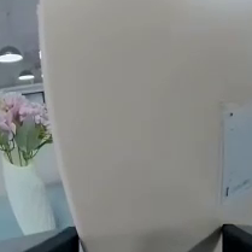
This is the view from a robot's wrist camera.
[INFO] distance from camera to the spot at pixel (35, 61): 600 centimetres
[INFO] the spot at pixel (5, 23) distance from the spot at pixel (32, 36): 104 centimetres
[INFO] lens-to-spot at pixel (29, 51) distance: 554 centimetres
[INFO] camera depth of the spot at pixel (5, 23): 377 centimetres
[INFO] farther target (the spot at pixel (6, 181), the spot at pixel (29, 27)): the spot at pixel (29, 27)
[INFO] distance between the spot at pixel (6, 181) and the spot at pixel (29, 27): 539 centimetres
